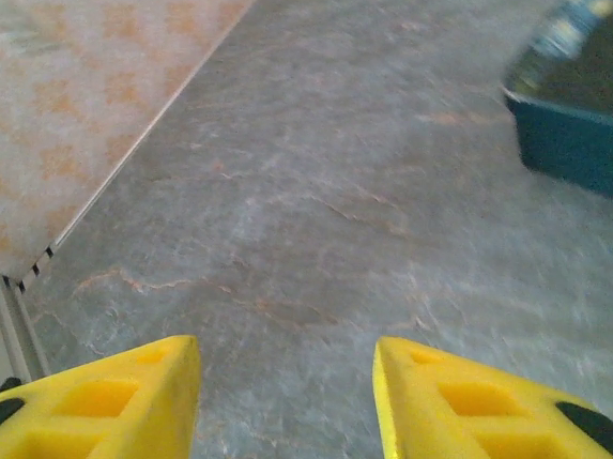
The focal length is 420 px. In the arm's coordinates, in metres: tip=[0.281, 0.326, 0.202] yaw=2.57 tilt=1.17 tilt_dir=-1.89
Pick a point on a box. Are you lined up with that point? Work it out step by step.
Box: pixel (571, 133)
Where the gripper would land, going straight down: (465, 444)
Gap right in the picture ≈ 0.099 m
Gap up in the picture ≈ 0.129 m
Picture right, in the arm's axes = (cos(yaw), sin(yaw)) = (cos(2.57), sin(2.57)) = (-0.841, 0.541)
Picture up, in the arm's axes = (-sin(yaw), cos(yaw)) = (-0.541, -0.841)
Move = gap right × picture right + gap up × picture up = 0.099 × (-0.841, 0.541) + 0.129 × (-0.541, -0.841) = (-0.153, -0.055) m
Target = tip + move = (0.281, 0.326) + (-0.153, -0.055) = (0.128, 0.271) m
Length of the move = √((-0.153)² + (-0.055)²) = 0.163 m
Lined up (within 0.02 m)? 0.163 ≥ 0.02, so no
